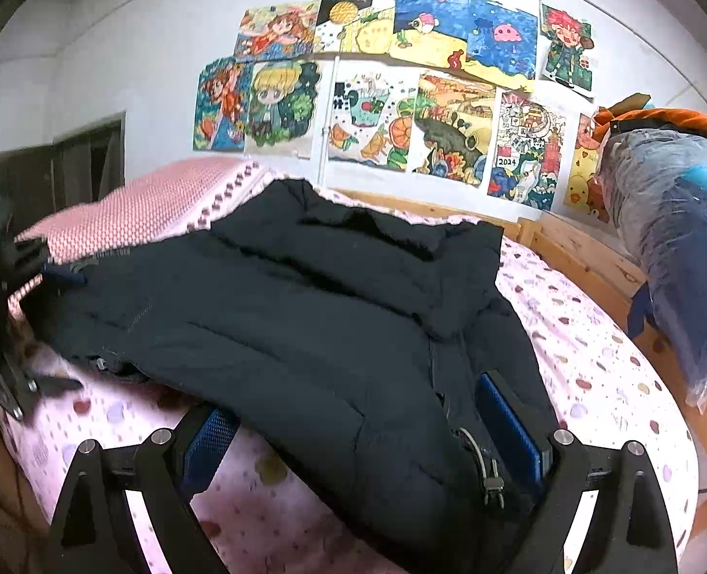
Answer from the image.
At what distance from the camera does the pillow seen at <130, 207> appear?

about 0.414 m

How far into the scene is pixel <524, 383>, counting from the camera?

about 0.210 m

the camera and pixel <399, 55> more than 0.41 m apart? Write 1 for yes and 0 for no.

1

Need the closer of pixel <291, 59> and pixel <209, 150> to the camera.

pixel <291, 59>

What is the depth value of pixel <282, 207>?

about 0.572 m

